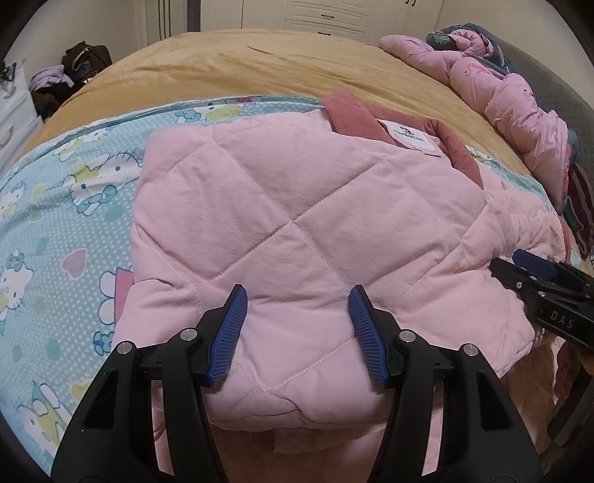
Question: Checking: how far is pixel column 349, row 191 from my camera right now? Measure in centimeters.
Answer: 12.4

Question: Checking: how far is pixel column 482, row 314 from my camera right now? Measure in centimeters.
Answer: 9.3

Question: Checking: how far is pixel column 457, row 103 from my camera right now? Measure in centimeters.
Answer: 59.1

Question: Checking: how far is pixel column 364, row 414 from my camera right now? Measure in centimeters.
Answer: 6.9

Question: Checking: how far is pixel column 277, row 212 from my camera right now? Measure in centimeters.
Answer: 12.0

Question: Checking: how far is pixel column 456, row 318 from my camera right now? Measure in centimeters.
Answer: 9.4

